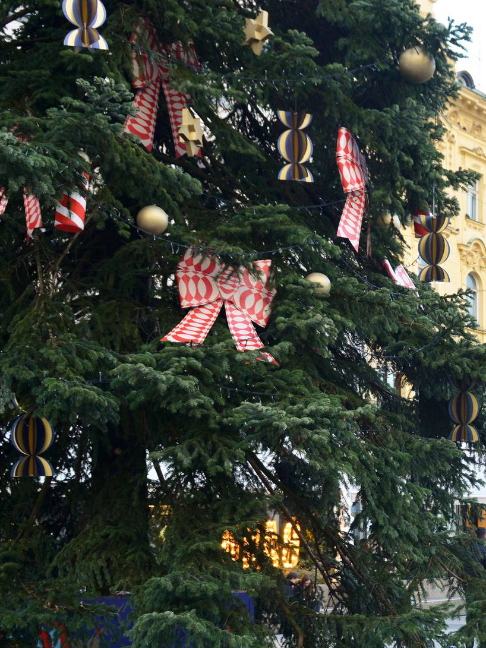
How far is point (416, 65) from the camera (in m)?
9.094
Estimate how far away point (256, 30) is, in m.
8.844
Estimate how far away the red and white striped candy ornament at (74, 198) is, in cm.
762.1
